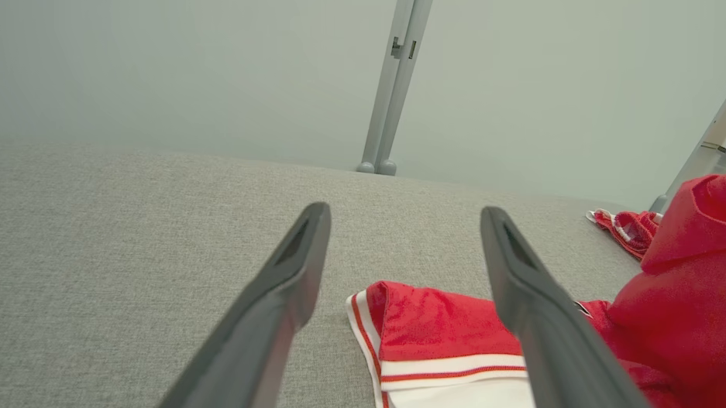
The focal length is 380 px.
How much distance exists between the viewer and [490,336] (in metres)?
0.250

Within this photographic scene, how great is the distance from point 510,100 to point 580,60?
18.1 centimetres

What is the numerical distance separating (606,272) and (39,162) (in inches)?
21.86

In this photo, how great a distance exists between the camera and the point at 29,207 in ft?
0.951

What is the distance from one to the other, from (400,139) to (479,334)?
586mm

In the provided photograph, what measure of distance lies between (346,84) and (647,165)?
901 mm

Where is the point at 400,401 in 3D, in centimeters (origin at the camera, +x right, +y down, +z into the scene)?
(2.1, 11.1, 21.1)

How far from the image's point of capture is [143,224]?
0.969 feet

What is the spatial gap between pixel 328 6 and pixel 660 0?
28.71 inches

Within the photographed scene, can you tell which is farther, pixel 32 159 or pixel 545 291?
pixel 32 159

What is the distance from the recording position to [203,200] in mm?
339

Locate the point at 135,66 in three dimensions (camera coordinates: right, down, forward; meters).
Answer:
(-0.360, -0.218, 0.612)

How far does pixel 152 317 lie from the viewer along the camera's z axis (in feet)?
0.754

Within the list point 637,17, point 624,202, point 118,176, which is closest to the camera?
point 118,176

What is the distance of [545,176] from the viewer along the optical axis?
0.933 m

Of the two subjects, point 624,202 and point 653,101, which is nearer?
point 653,101

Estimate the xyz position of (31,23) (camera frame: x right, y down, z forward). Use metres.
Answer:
(-0.480, -0.262, 0.554)

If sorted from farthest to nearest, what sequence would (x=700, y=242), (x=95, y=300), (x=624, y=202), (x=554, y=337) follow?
(x=624, y=202)
(x=95, y=300)
(x=700, y=242)
(x=554, y=337)

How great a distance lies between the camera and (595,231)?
46.3 cm

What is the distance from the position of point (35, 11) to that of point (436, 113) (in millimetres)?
670

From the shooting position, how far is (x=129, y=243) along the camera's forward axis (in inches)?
10.85

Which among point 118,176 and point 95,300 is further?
point 118,176

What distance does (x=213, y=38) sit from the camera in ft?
2.016
